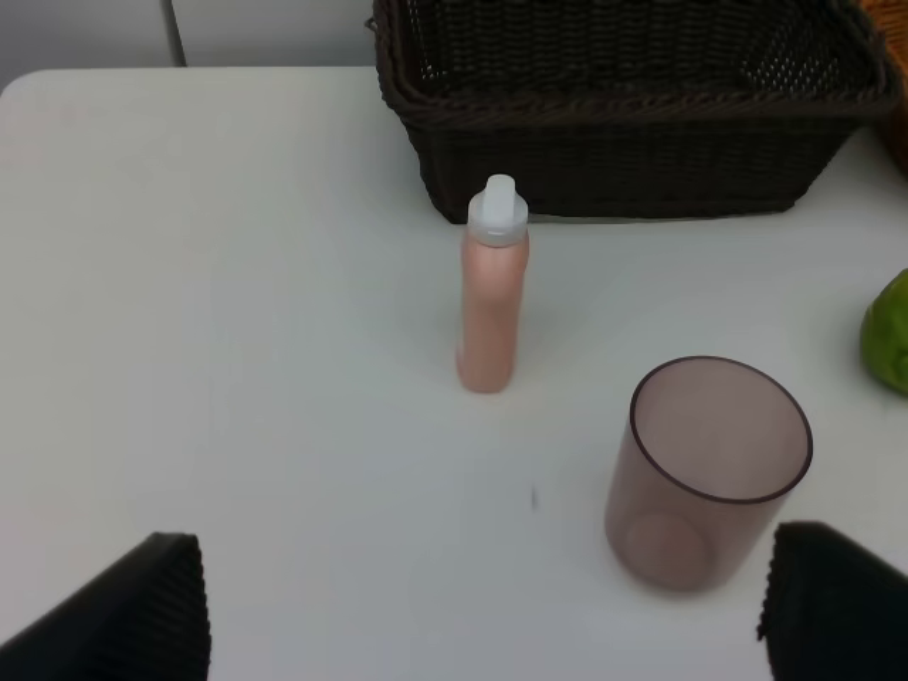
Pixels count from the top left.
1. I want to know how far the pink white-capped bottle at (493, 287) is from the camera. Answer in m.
0.410 m, roughly.
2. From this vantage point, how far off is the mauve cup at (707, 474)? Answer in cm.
40.1 cm or so.
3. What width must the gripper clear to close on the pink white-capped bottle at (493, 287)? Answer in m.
Best guess: 0.030 m.
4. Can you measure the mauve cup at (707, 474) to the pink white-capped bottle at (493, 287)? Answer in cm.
~13.2 cm
